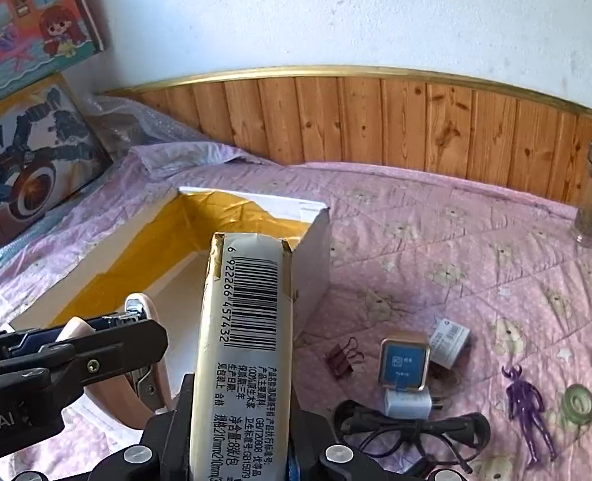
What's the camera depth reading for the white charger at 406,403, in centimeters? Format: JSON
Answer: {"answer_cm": 30.2}
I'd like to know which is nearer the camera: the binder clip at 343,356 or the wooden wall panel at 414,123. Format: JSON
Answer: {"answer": "binder clip"}
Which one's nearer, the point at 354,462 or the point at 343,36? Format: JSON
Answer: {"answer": "point at 354,462"}
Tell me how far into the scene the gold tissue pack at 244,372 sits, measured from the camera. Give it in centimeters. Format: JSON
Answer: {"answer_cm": 8.4}
